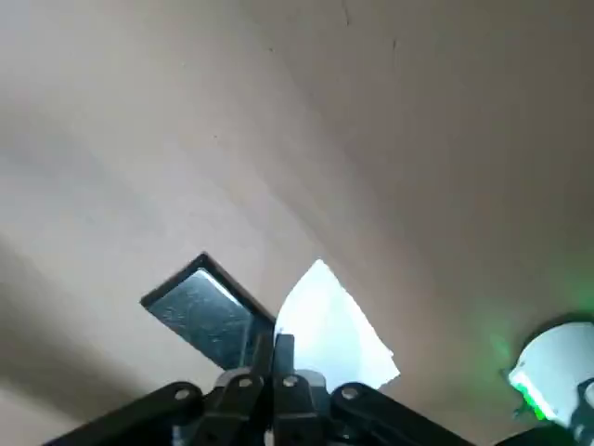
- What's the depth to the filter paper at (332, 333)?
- Roughly 0.161 m
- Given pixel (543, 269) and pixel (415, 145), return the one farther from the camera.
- Pixel (543, 269)
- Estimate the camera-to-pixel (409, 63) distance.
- Roughly 0.390 m
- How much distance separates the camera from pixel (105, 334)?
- Roughly 0.567 m
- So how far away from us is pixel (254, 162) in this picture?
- Roughly 0.439 m
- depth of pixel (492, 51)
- Roughly 0.386 m
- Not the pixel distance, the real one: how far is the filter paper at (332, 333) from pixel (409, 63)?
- Roughly 0.337 m
